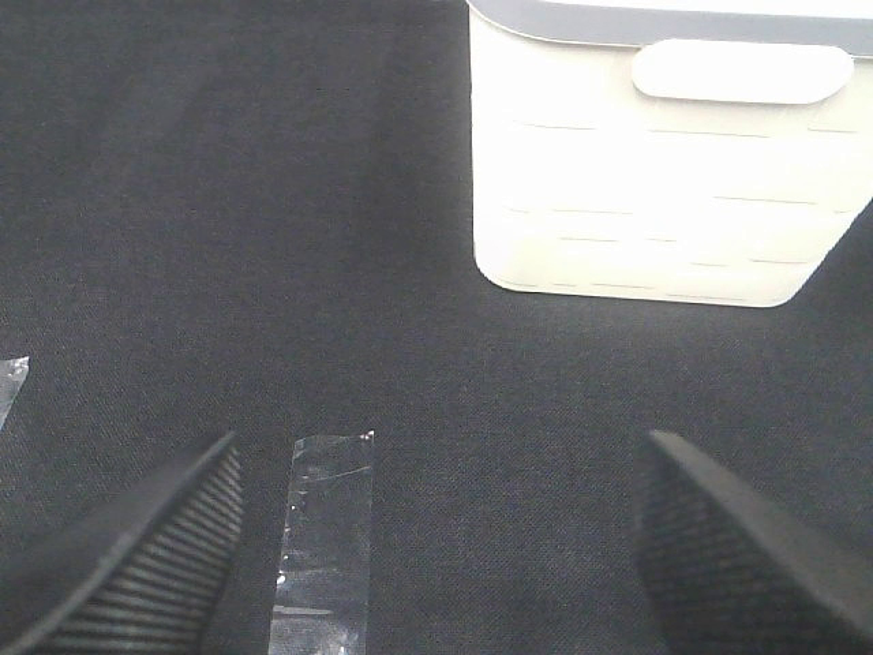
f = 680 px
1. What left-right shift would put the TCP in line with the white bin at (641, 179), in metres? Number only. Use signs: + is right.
0.108
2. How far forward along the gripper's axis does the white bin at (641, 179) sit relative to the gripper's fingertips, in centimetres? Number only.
24.0
